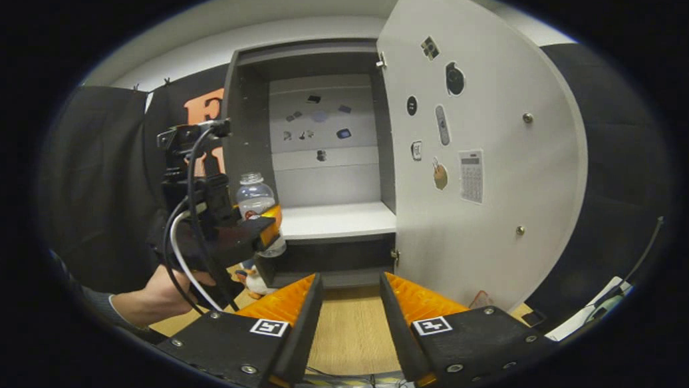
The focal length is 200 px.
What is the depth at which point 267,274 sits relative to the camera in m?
0.59

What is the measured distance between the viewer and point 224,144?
1.339 ft

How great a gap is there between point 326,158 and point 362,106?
11.18 inches

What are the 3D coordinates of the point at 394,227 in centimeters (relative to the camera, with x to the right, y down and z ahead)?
(12.7, 9.7, 50.0)

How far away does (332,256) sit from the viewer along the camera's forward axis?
765 millimetres

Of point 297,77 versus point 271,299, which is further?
point 297,77

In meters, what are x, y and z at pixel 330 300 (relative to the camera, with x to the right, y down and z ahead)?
(-0.051, 0.429, 0.623)

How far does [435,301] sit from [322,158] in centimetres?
74.4

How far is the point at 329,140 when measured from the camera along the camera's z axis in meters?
0.77

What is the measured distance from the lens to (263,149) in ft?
2.23

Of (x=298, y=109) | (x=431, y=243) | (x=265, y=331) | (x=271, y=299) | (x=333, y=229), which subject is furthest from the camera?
(x=298, y=109)

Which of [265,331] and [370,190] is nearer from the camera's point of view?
[265,331]

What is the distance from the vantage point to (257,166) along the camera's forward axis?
62.2cm

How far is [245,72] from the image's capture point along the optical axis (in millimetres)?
413

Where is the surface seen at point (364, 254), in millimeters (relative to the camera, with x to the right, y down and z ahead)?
(77, 269, 761)

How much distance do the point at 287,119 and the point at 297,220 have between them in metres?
0.46

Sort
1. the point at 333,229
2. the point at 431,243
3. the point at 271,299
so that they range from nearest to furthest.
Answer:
the point at 271,299
the point at 431,243
the point at 333,229

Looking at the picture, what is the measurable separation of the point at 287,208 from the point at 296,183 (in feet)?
0.40

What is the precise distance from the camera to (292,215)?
67.9cm

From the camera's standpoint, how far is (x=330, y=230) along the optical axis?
1.672 feet

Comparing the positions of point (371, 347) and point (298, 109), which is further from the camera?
point (298, 109)

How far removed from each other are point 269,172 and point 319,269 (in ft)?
1.47

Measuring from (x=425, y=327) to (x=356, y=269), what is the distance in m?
0.64
